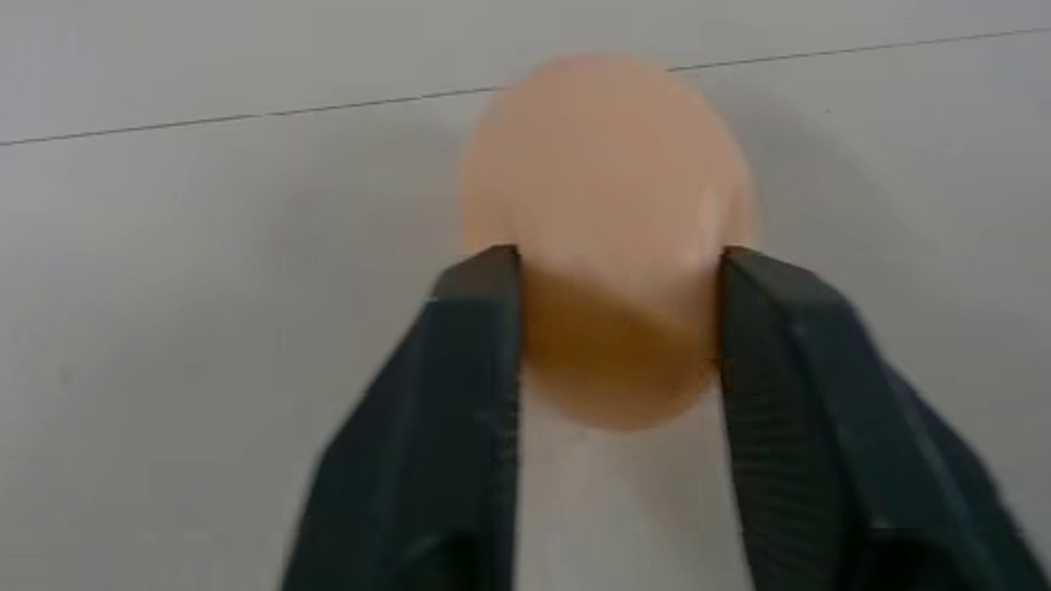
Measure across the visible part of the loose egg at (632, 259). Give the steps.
Real size ≈ 4.2 cm
Edges: (537, 70), (700, 395)
Apparent size = √((700 - 537)² + (395 - 70)²) = 364 px
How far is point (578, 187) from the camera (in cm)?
9.1
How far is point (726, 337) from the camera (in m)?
0.09
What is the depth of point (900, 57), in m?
0.16
